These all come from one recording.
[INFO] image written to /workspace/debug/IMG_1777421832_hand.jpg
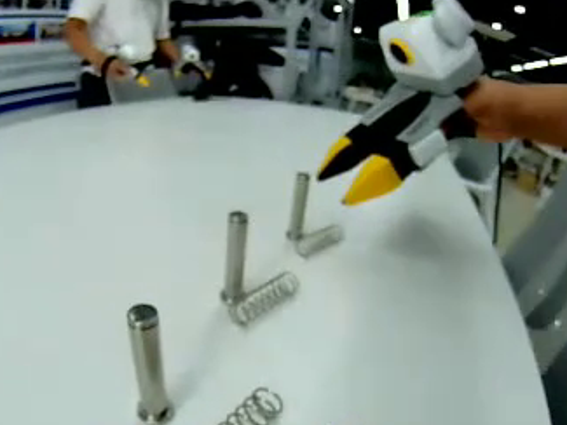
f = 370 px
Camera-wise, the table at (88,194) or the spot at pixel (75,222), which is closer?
spot at pixel (75,222)
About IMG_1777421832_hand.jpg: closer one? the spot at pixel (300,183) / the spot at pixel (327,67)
spot at pixel (300,183)
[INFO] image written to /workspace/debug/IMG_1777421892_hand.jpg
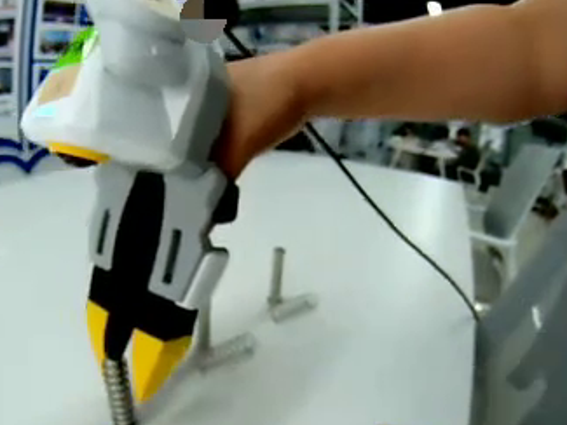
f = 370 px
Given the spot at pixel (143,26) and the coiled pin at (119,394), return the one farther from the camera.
coiled pin at (119,394)
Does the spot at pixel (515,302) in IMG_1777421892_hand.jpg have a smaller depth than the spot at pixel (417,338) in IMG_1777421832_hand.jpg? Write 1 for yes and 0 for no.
0
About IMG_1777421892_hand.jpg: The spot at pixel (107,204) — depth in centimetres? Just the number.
18.5
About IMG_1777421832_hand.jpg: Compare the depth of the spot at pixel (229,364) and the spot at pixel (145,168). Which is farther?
spot at pixel (145,168)
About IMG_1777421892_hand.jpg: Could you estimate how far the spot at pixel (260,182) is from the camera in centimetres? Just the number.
100.9
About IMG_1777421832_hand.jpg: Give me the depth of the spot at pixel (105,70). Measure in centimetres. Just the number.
120.4
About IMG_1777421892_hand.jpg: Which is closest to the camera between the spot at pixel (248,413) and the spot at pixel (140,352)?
spot at pixel (140,352)
